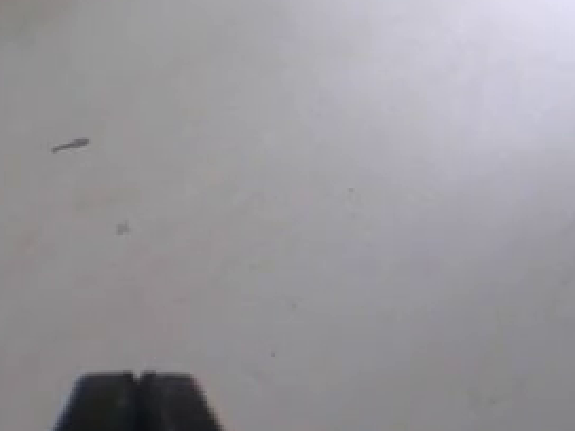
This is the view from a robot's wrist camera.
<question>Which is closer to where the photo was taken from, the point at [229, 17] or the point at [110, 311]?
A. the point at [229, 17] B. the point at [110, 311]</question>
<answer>B</answer>
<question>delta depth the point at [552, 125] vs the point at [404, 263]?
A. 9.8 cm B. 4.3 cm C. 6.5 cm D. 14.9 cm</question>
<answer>C</answer>
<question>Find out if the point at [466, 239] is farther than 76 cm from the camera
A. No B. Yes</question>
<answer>A</answer>
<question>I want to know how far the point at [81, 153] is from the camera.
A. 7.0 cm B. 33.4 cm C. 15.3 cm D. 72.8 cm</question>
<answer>B</answer>
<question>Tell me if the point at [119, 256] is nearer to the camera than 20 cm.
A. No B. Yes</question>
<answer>A</answer>
